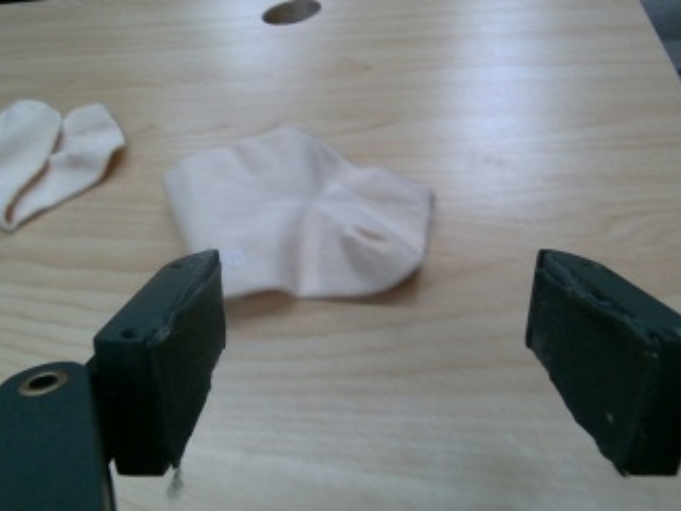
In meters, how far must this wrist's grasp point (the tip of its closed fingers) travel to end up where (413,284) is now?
0.071

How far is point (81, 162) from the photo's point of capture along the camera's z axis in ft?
0.840

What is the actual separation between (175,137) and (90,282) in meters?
0.109

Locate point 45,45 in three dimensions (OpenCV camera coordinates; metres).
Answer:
(-0.266, -0.189, 0.414)

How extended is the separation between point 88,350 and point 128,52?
0.292m

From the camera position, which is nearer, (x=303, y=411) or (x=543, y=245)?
(x=303, y=411)

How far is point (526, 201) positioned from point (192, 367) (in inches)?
6.52

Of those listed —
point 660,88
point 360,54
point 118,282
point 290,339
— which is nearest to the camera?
point 290,339

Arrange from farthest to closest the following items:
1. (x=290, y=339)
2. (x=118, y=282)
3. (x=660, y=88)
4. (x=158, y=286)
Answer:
(x=660, y=88)
(x=118, y=282)
(x=290, y=339)
(x=158, y=286)

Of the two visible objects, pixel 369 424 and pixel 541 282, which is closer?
pixel 541 282

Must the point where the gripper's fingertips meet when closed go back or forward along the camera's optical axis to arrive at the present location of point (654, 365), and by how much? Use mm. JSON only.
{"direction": "back", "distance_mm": 48}

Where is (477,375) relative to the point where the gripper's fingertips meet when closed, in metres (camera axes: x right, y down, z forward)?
(0.037, 0.033, 0.040)

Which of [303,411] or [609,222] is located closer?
[303,411]

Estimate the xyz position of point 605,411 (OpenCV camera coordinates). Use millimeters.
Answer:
(43, 25, 75)

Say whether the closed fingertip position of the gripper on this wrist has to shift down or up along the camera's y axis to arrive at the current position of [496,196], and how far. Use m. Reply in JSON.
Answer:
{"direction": "up", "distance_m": 0.032}

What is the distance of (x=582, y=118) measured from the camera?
0.232 m

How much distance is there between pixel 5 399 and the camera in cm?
6.1

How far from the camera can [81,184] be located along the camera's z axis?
253 mm

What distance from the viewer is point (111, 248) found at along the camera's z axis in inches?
8.67

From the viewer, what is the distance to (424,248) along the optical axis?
0.190 metres

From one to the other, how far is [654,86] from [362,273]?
19.5 centimetres

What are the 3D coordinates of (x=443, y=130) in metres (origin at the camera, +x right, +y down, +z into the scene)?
(0.054, -0.065, 0.242)

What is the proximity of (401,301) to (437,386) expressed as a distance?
1.43 inches

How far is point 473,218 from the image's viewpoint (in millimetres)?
198

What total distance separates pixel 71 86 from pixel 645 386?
1.321 feet

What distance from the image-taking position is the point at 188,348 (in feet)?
0.261

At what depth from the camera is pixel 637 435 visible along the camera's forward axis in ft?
0.224
